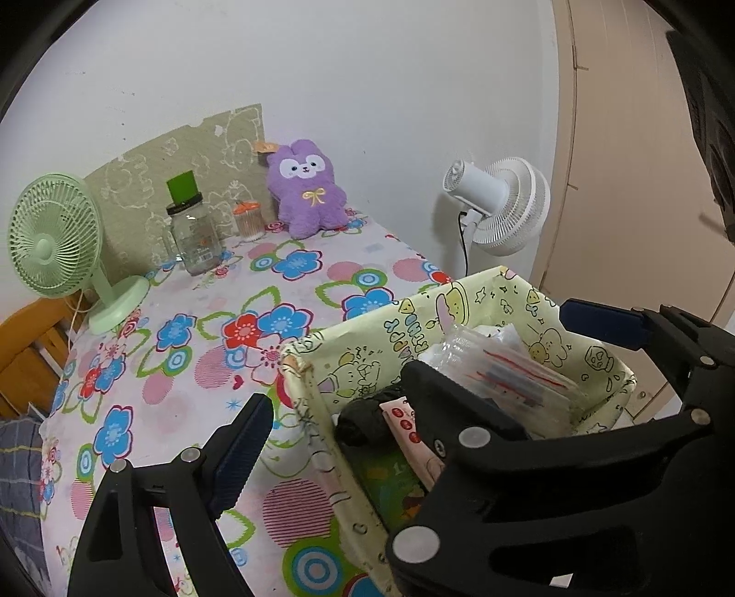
In terms of distance to the camera, between point <392, 308> and point <342, 279> the larger belongs to point <342, 279>.
In terms of distance to the camera, between point <286, 279> and point <477, 300> the larger belongs to point <286, 279>.
In terms of distance to the camera, between point <476, 216> and point <261, 549> the larger belongs to point <476, 216>.
The vector from point <286, 279> to point <392, 308> has a length of 26.4 cm.
In the real scene, point <477, 300> and point <421, 326> are separated by 5.7 cm, point to point.
Measured from the camera, point <421, 326> is 20.8 cm away.
